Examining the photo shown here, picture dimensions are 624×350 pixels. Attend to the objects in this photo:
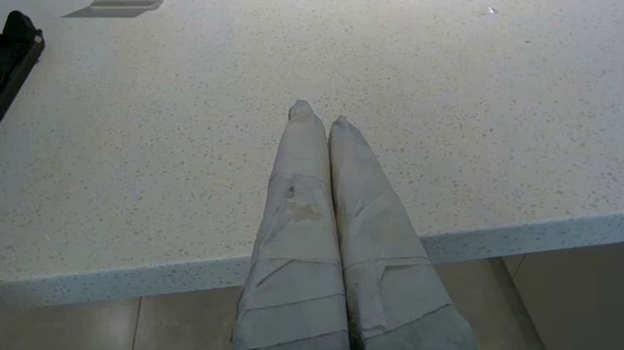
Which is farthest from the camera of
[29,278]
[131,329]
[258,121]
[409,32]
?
[131,329]

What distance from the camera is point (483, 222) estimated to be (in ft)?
1.105

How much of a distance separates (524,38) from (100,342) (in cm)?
113.6

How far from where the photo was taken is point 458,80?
1.472 ft

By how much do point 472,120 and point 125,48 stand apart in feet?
1.289

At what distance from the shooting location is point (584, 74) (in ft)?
1.472

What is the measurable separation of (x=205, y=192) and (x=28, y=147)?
0.621 ft

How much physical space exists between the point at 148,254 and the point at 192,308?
904mm

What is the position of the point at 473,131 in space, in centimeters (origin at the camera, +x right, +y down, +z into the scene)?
(14.3, -3.9, 40.0)

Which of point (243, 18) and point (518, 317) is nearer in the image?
point (243, 18)

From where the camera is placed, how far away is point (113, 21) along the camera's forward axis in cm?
55.5

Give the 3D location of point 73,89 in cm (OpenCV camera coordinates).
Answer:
(-25.6, -9.2, 45.9)

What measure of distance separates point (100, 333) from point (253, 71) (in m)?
0.960

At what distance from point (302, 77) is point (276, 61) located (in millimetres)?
42

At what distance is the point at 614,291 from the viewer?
832 mm

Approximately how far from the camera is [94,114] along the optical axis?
16.92 inches

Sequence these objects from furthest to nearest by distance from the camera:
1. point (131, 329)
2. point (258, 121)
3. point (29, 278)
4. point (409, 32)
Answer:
1. point (131, 329)
2. point (409, 32)
3. point (258, 121)
4. point (29, 278)

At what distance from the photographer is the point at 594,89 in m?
0.434

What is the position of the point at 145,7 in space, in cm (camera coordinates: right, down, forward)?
(-22.3, -22.4, 57.5)

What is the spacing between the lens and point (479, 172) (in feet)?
1.209

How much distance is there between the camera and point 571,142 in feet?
1.273

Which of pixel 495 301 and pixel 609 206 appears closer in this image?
pixel 609 206

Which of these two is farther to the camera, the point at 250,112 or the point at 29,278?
the point at 250,112
